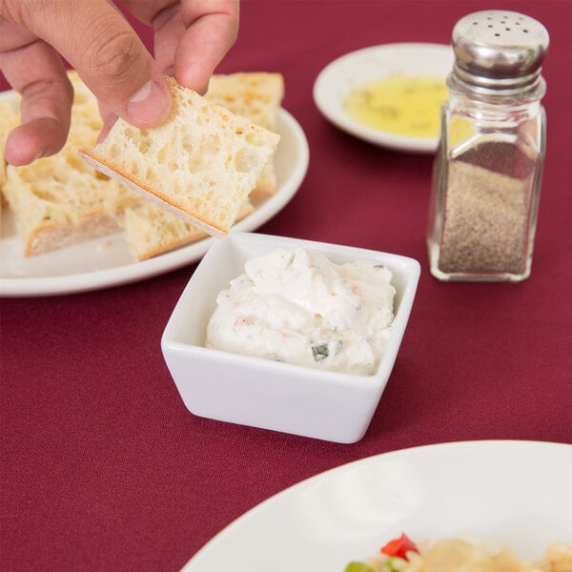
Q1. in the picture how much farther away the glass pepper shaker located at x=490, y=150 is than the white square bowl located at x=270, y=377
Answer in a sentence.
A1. From the camera, the glass pepper shaker located at x=490, y=150 is more distant than the white square bowl located at x=270, y=377 by 3.0 inches.

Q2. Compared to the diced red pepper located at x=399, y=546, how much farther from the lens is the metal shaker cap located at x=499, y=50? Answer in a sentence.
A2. From the viewpoint, the metal shaker cap located at x=499, y=50 is farther than the diced red pepper located at x=399, y=546 by approximately 3.1 inches.

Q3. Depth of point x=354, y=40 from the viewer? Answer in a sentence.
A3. The photo places point x=354, y=40 at a depth of 26.3 inches.

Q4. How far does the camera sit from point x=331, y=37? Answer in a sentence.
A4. The depth at point x=331, y=37 is 26.4 inches.

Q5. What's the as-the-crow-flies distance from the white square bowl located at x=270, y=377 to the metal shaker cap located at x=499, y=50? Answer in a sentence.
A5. Between the white square bowl located at x=270, y=377 and the metal shaker cap located at x=499, y=50, the distance is 5.6 inches.

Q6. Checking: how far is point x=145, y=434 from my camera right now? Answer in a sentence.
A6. The photo places point x=145, y=434 at a depth of 16.1 inches.

